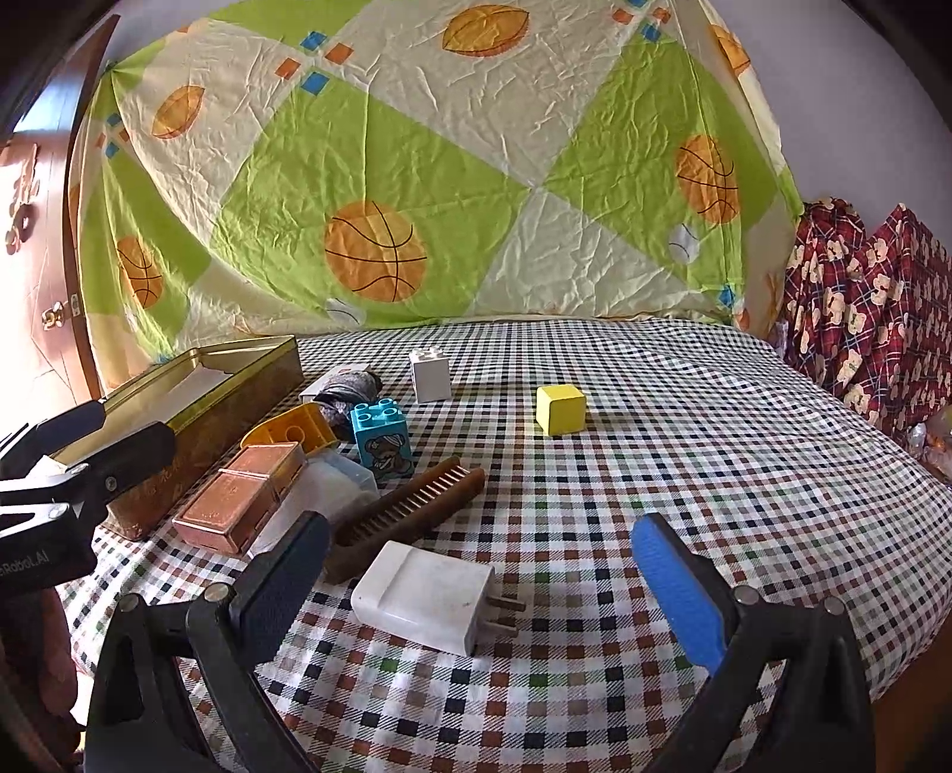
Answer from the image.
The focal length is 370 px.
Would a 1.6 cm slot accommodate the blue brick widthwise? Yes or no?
no

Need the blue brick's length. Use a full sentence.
In the real world, the longest dimension of the blue brick is about 4.9 cm.

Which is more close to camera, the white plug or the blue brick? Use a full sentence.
Out of the white plug and the blue brick, closest to the camera is the white plug.

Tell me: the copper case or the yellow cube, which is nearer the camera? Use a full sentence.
Comparing the copper case with the yellow cube, the nearer to the camera is the copper case.

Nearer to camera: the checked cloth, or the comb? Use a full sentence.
Comparing how far the checked cloth and the comb are from the camera, the nearer is the comb.

